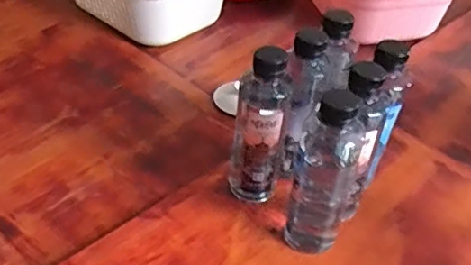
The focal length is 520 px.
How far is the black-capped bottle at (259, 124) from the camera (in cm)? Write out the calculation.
Edges: (271, 45), (250, 202)
Real size ≈ 16.4 cm
Size in the image = √((271 - 250)² + (202 - 45)²) = 158 px
Depth = focal length × real size / size in the image = 520 × 16.4 / 158 = 54.0 cm
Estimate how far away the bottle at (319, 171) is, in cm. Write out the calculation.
Edges: (343, 89), (305, 253)
Real size ≈ 16.0 cm
Size in the image = √((343 - 305)² + (253 - 89)²) = 168 px
Depth = focal length × real size / size in the image = 520 × 16.0 / 168 = 49.5 cm
